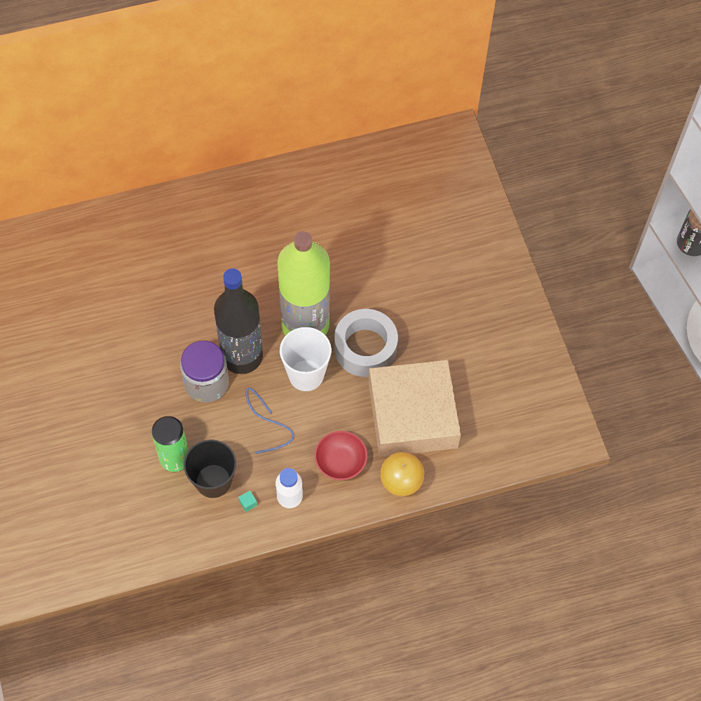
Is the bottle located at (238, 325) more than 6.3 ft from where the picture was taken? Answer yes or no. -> yes
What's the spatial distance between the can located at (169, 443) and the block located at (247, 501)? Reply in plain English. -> roughly 0.6 ft
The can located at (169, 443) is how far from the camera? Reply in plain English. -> 8.0 ft.
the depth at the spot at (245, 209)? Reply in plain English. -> 9.1 ft, roughly.
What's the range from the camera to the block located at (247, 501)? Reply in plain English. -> It's roughly 8.2 ft from the lens.
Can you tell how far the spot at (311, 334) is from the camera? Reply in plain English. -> 8.4 ft.
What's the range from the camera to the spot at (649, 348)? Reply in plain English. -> I'd estimate 11.1 ft.
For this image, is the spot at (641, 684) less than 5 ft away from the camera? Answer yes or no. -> no
